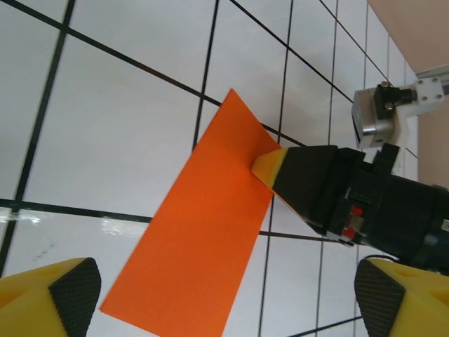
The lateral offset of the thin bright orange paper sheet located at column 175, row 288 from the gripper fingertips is thirty-five millimetres to the left.
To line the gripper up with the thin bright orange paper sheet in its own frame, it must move eighty-eight millimetres down.
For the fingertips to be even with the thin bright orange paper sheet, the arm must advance sixty-eight millimetres.
